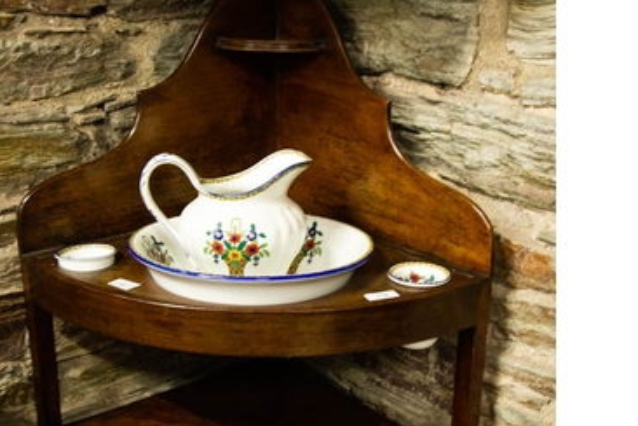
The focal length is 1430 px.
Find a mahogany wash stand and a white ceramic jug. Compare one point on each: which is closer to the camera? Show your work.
Mahogany wash stand: at (262, 412), depth ≈ 217.0 cm
White ceramic jug: at (237, 217), depth ≈ 186.0 cm
Compare the depths: 186.0 < 217.0
Closer to the camera: white ceramic jug
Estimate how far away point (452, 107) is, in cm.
199.2
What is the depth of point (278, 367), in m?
2.344
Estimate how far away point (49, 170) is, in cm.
205.2
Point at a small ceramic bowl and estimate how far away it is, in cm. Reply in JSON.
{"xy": [419, 274], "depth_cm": 192.1}
